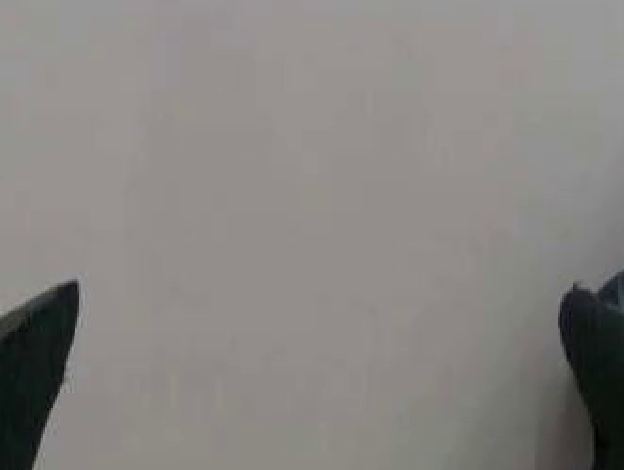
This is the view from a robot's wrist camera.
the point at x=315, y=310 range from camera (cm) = 43.9
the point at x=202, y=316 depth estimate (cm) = 43.5
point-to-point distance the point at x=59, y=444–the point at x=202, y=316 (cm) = 12.9
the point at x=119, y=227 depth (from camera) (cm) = 43.4
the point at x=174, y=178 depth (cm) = 43.7
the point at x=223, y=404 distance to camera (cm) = 43.5
